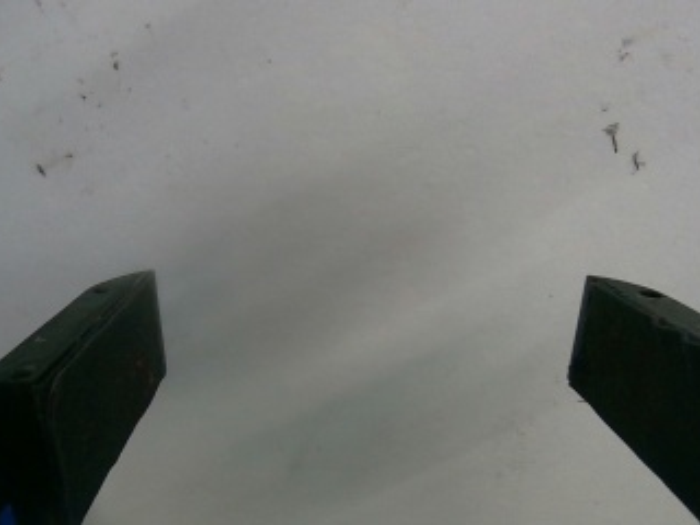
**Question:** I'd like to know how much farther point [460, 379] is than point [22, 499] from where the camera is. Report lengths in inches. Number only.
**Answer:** 4.2

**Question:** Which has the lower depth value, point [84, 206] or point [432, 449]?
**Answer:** point [84, 206]

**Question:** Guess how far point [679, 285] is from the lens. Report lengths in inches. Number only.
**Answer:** 6.5

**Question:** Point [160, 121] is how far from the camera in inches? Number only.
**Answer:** 4.9

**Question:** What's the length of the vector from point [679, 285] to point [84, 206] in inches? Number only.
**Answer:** 7.5

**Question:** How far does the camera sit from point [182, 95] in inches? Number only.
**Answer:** 4.8

